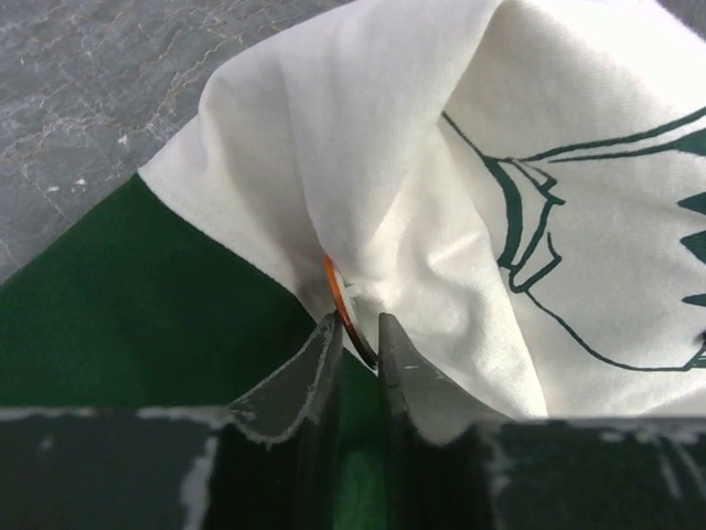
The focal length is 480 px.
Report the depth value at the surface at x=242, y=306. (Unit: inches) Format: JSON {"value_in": 7.4}
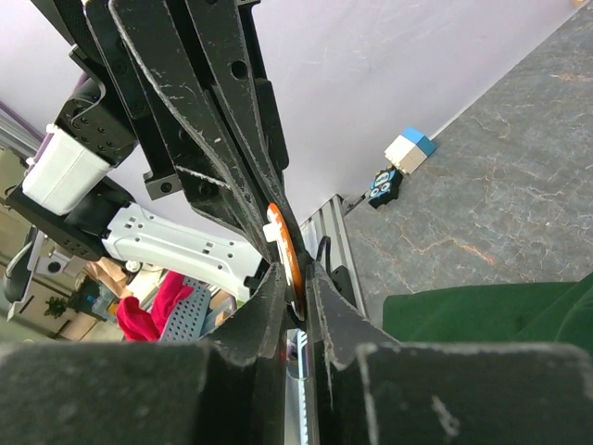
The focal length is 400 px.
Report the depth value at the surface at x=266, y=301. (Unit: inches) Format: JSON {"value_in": 4.1}
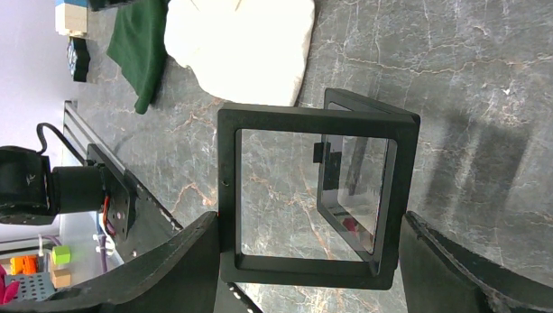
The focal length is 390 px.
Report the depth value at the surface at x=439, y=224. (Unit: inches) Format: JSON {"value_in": 6.9}
